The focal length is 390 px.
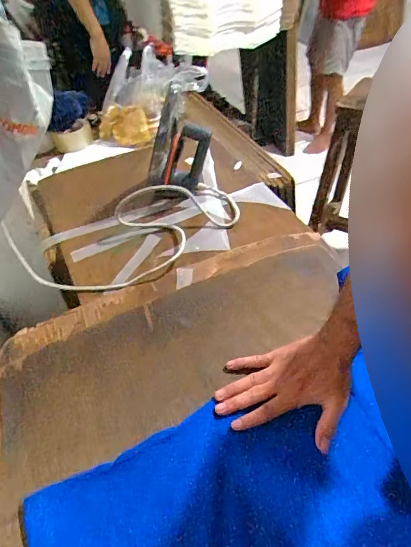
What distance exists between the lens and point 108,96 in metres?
1.04

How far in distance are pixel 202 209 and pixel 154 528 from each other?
22.81 inches

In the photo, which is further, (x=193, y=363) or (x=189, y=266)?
(x=189, y=266)

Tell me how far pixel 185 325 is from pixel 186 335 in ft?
0.05

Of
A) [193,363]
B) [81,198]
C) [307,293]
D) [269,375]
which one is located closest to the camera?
[269,375]

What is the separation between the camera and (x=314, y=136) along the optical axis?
266.7 cm

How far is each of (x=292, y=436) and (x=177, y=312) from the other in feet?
0.86

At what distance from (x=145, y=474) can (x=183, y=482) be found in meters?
0.05

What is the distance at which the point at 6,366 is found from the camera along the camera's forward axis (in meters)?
0.60

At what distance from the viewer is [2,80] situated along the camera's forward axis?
353mm

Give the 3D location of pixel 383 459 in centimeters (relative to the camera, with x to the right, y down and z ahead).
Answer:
(21.6, 22.6, 47.4)

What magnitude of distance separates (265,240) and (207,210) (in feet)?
0.52

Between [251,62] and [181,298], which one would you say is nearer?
[181,298]

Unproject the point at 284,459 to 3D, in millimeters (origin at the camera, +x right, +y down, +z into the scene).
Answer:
(98, 231, 486)

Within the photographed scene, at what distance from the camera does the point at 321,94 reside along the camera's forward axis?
8.496 feet

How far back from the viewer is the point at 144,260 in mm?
741

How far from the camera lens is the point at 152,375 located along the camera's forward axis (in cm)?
58.4

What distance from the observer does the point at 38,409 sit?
1.828ft

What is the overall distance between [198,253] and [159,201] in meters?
0.18

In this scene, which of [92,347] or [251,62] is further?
[251,62]

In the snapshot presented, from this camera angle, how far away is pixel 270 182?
0.90 metres

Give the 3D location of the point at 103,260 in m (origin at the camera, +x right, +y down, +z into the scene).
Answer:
(-0.193, -0.024, 0.745)

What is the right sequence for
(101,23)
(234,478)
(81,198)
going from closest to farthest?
(234,478)
(81,198)
(101,23)
